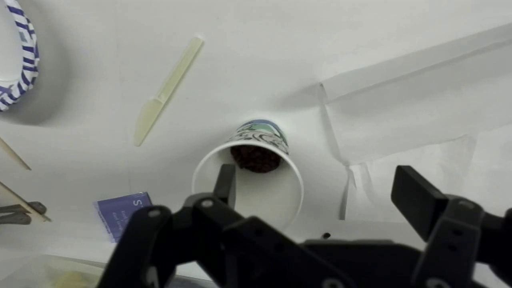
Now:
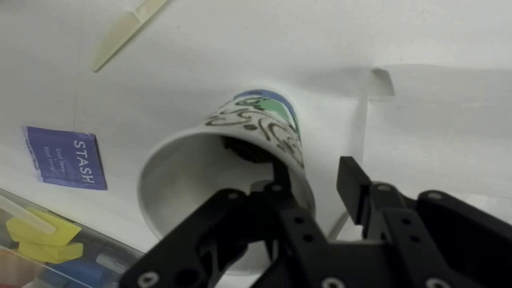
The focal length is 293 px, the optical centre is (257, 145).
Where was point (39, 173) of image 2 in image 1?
[111, 236]
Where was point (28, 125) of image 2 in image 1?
[98, 200]
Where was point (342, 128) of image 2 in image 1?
[316, 128]
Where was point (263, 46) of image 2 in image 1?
[244, 92]
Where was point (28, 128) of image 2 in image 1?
[98, 202]
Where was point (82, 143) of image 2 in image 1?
[139, 201]
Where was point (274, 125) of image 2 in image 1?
[263, 135]
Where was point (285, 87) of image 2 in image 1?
[267, 113]
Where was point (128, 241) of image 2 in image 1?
[189, 272]
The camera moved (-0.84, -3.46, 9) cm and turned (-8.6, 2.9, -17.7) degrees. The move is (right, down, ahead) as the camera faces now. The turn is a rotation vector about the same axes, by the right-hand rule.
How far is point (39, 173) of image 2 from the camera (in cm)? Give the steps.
Match in image 1: (111, 236)
Lens distortion: small
With the camera's turn undone = (111, 236) rotated by (8.6, -2.9, 17.7) degrees = (81, 142)
Disparity in x = 81 − 39 = 42 px
Pixels from centre = 81 − 257 = -176 px
Depth = (focal length × move right − pixels from centre × move ahead) / disparity = (293 × (-0.84) − (-176) × 9) / 42 = (-246.12 − (-1584)) / 42 = 1337.88 / 42 = 31.9 cm
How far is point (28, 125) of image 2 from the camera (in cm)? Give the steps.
Match in image 1: (98, 200)
Lens distortion: small
With the camera's turn undone = (98, 200) rotated by (8.6, -2.9, 17.7) degrees = (76, 103)
Disparity in x = 76 − 28 = 48 px
Pixels from centre = 76 − 257 = -181 px
Depth = (focal length × move right − pixels from centre × move ahead) / disparity = (293 × (-0.84) − (-181) × 9) / 48 = (-246.12 − (-1629)) / 48 = 1382.88 / 48 = 28.8 cm
